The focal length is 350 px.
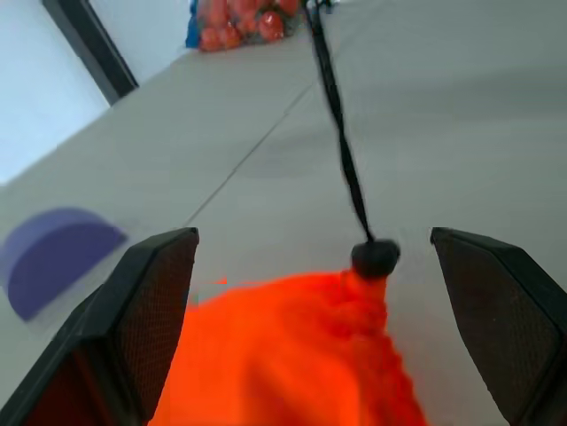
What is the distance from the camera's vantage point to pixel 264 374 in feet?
0.413

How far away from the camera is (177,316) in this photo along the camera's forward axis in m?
0.086

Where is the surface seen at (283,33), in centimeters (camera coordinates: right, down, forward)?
(0.1, -31.4, 60.3)

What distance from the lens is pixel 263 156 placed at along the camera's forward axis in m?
0.343

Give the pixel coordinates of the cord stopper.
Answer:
[375,257]

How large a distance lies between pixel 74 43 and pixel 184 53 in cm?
31.1

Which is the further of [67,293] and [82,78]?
[82,78]

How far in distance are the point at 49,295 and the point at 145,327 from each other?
0.268 meters

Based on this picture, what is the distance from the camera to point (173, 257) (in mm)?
82

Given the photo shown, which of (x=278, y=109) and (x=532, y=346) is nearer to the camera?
(x=532, y=346)

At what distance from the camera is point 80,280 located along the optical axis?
28.8 cm

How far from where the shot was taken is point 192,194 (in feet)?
1.092

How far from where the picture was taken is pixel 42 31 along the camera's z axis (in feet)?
2.593

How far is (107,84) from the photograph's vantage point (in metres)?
0.890

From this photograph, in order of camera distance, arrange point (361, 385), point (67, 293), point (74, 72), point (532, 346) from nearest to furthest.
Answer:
point (532, 346), point (361, 385), point (67, 293), point (74, 72)

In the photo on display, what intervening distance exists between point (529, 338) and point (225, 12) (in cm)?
69.0

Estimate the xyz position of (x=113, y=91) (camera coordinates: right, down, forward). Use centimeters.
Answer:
(-44.3, -31.9, 90.3)
